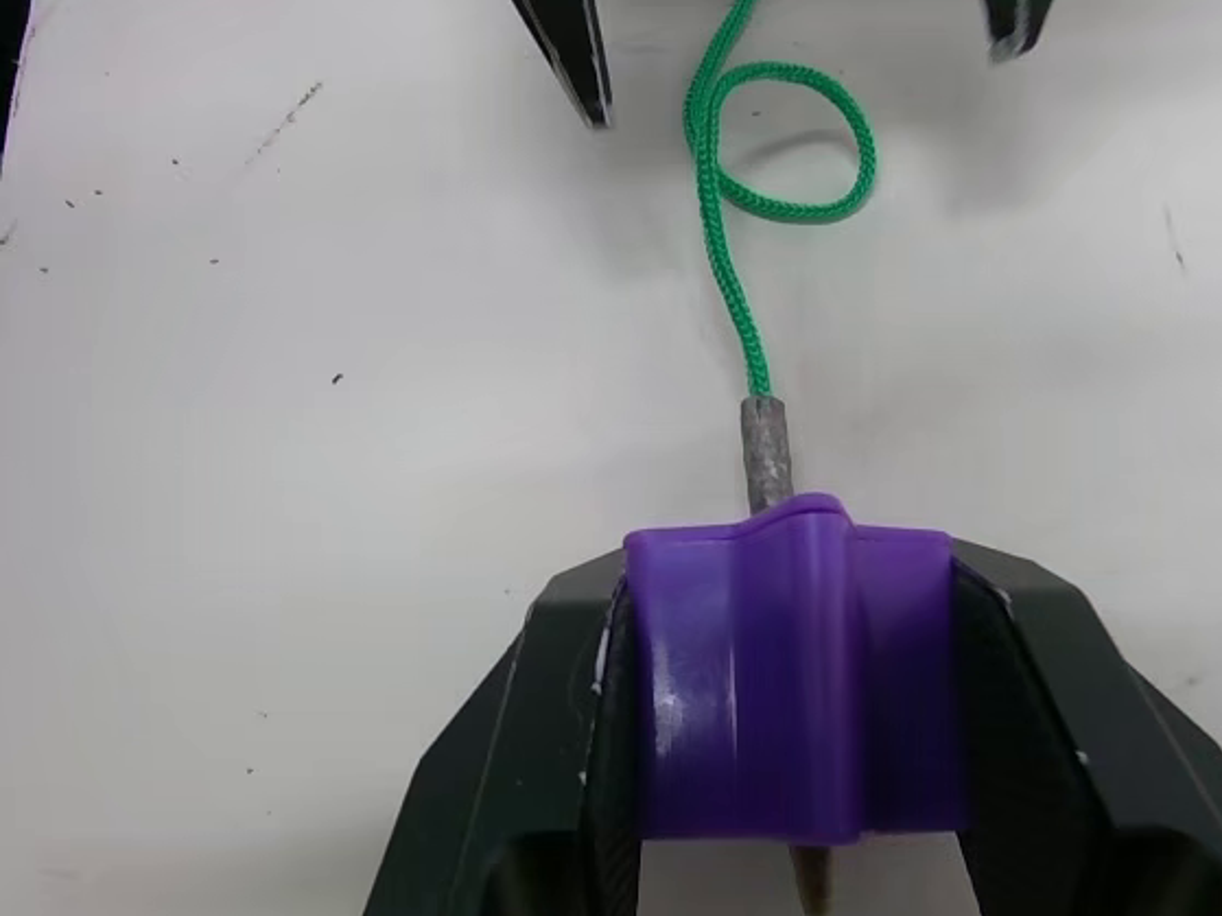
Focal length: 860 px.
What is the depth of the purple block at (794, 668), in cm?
7.8
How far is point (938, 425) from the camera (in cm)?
11.3
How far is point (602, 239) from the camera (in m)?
0.126
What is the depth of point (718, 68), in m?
0.132
